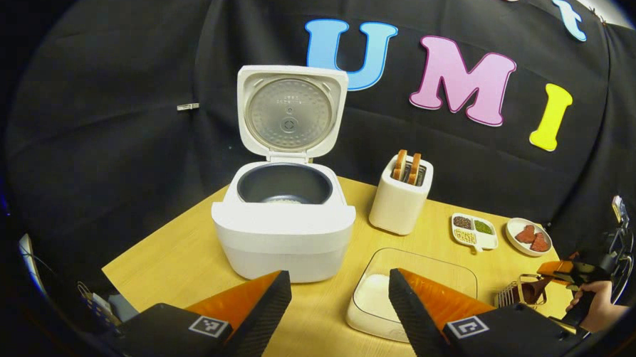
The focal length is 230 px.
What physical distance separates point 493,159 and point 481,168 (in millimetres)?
63

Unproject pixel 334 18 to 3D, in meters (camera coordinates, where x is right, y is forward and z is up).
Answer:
(0.042, 0.622, 0.651)

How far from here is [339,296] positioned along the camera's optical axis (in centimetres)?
38.5

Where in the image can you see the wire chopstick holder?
(513,295)

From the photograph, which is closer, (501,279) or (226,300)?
(226,300)

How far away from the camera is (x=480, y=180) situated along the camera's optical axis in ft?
2.240

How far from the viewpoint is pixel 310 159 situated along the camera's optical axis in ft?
1.935

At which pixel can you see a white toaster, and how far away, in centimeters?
(399, 203), 51.8 centimeters

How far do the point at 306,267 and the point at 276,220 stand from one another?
4.56 inches

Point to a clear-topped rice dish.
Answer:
[379,291]

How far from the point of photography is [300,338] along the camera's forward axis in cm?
29.2

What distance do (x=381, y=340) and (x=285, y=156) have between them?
50.8 centimetres

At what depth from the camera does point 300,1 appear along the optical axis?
2.016ft

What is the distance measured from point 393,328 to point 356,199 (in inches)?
19.57

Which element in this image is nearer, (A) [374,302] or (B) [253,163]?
(A) [374,302]

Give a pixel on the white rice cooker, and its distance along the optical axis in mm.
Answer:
(283, 231), 302 mm

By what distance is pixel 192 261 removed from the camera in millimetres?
416

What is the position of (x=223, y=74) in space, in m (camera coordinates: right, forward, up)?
(-0.417, 0.821, 0.498)

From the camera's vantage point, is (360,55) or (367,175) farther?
(367,175)

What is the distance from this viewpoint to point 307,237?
30.9cm

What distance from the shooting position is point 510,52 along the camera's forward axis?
1.450 ft
